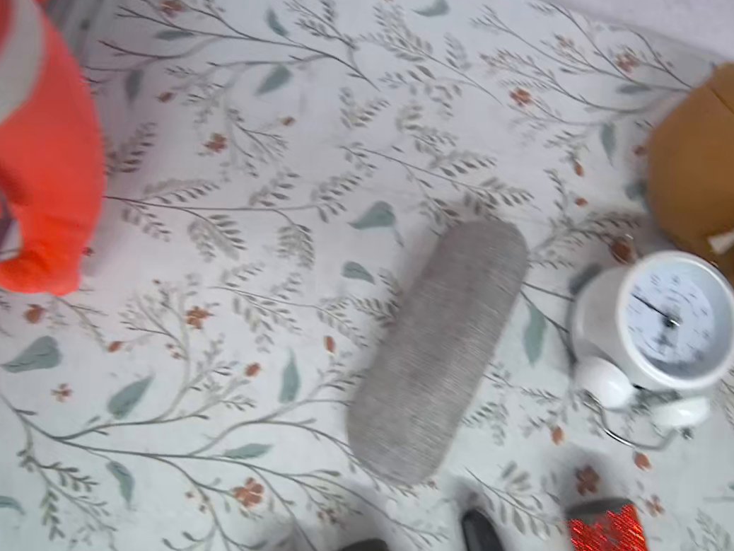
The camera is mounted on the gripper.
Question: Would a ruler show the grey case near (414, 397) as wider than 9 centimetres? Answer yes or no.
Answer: no

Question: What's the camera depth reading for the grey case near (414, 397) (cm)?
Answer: roughly 26.5 centimetres

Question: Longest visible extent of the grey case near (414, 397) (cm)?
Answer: roughly 16.0 centimetres

